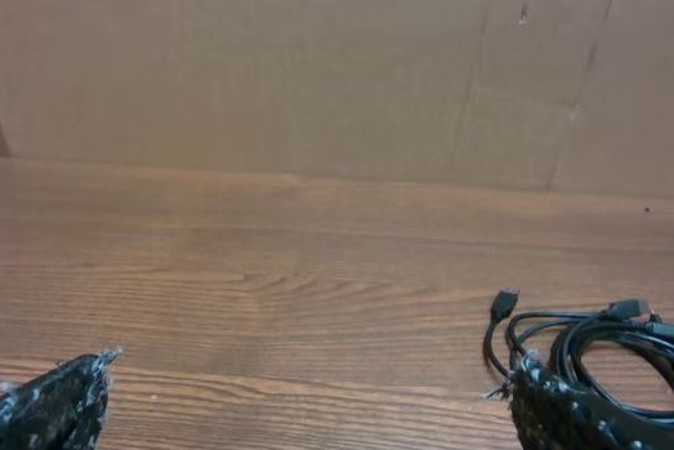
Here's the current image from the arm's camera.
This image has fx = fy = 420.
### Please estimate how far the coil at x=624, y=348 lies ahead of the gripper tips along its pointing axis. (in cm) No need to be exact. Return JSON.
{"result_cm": 19}

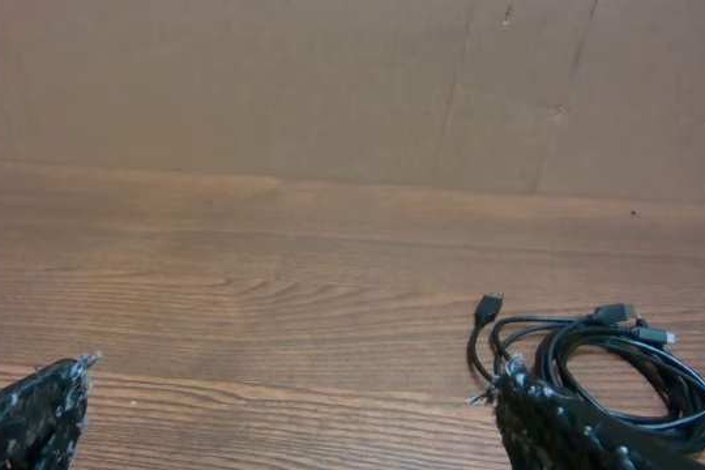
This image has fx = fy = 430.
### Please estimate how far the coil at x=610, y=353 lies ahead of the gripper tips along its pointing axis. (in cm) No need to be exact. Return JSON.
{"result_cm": 19}

